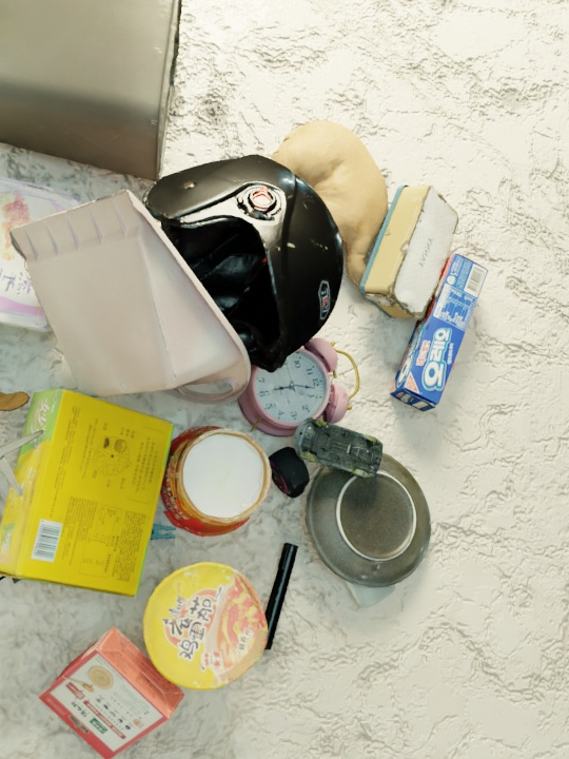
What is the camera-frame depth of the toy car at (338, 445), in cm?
119.4
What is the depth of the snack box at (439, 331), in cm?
128.4
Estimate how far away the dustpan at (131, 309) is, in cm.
108.3
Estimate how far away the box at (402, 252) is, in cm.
127.6
